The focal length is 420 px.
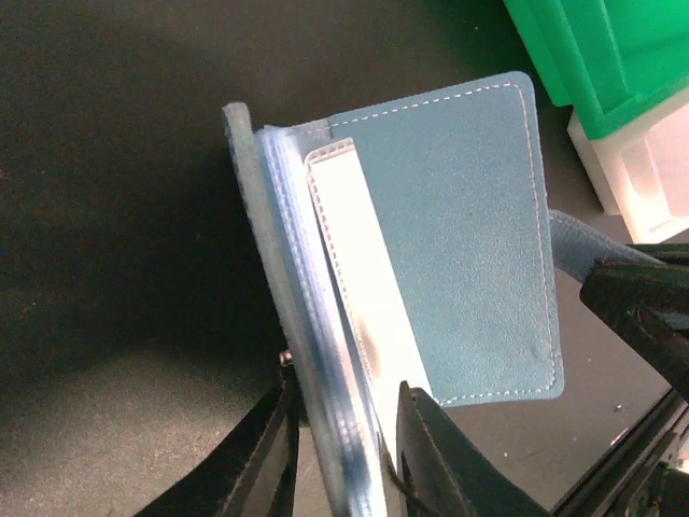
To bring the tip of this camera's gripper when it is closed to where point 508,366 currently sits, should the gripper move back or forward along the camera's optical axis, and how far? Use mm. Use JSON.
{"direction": "forward", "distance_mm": 30}

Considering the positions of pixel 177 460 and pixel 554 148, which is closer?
pixel 177 460

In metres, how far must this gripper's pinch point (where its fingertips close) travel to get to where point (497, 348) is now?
0.054

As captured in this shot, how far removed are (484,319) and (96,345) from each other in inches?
4.13

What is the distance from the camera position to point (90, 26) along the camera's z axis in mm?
101

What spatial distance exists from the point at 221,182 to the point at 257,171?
48mm

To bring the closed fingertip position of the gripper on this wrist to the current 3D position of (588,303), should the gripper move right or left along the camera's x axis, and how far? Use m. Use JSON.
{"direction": "right", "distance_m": 0.078}

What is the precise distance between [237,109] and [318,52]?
78 millimetres

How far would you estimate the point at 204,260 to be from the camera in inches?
4.80

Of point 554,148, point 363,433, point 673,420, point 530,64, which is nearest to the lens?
point 363,433

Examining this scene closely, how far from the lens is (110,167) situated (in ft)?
0.345

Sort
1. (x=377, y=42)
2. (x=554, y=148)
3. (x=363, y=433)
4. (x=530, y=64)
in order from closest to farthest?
(x=363, y=433)
(x=377, y=42)
(x=530, y=64)
(x=554, y=148)

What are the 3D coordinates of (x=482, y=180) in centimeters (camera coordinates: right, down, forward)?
(3.7, -2.2, 11.5)

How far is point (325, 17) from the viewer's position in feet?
0.481

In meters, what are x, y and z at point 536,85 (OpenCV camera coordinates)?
(0.114, -0.105, 0.249)

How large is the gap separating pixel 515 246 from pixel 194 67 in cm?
10.3

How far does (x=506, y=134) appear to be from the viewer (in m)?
0.110

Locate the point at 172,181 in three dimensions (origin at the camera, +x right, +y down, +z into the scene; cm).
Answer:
(-4.7, -2.2, 11.5)

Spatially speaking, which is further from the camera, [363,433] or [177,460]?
[177,460]

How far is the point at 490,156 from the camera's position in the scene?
113mm

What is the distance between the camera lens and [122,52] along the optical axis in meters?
0.106

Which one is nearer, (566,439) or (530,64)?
(530,64)

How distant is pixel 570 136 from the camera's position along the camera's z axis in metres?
0.282

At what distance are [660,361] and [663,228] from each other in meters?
0.225

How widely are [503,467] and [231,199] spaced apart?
0.724 feet

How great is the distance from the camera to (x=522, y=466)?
0.260 m

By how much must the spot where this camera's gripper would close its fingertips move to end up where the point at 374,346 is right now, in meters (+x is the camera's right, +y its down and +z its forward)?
(0.007, -0.011, 0.014)
